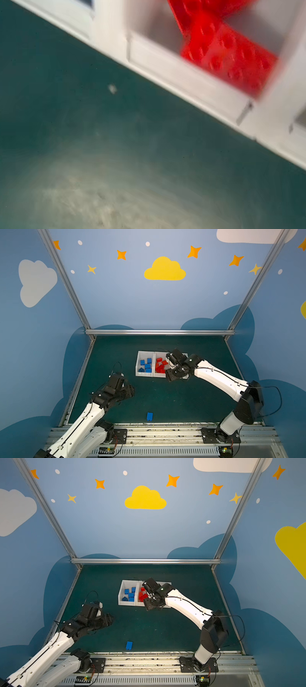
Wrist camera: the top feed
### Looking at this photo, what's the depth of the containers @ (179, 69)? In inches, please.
approx. 7.6 inches

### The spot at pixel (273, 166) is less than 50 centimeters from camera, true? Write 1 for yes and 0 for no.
1

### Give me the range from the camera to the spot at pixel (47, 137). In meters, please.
approx. 0.260 meters

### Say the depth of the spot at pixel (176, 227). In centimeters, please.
approx. 23.4 centimeters

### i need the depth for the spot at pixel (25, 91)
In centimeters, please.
approx. 26.4 centimeters

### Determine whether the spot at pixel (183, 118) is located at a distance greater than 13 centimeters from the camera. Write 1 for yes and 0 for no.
1

